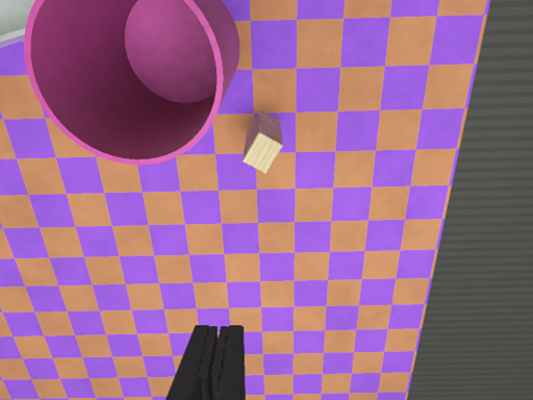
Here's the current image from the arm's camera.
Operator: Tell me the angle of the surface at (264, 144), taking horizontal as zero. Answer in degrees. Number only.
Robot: 1
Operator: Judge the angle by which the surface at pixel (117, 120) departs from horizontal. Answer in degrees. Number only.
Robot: 90
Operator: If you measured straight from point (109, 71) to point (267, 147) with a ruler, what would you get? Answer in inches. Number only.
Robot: 5.5
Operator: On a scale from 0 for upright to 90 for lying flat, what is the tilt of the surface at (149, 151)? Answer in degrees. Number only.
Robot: 0
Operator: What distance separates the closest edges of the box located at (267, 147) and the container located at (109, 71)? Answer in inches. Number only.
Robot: 1.5
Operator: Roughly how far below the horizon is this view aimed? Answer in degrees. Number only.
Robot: 63
